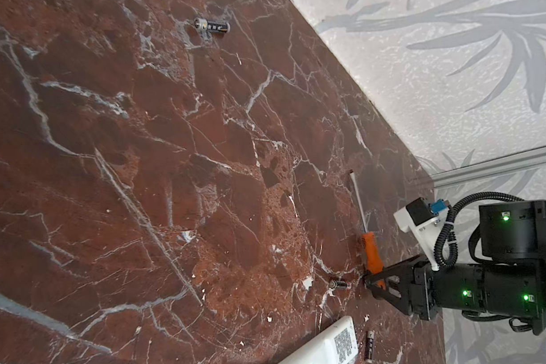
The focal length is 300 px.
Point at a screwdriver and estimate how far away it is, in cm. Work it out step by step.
Pixel: (373, 259)
Opposite edges: (349, 171), (376, 272)
Size in pixels = sqrt((376 - 349)^2 + (272 - 171)^2) = 105 px
Actual size: about 15.9 cm
Depth = focal length * actual size / size in pixels = 300 * 15.9 / 105 = 45.4 cm
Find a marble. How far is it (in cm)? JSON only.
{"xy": [103, 218], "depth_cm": 21.4}
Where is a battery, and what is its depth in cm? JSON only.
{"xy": [204, 25], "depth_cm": 30.0}
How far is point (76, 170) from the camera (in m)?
0.21
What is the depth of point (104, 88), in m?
0.23
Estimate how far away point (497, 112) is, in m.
0.66
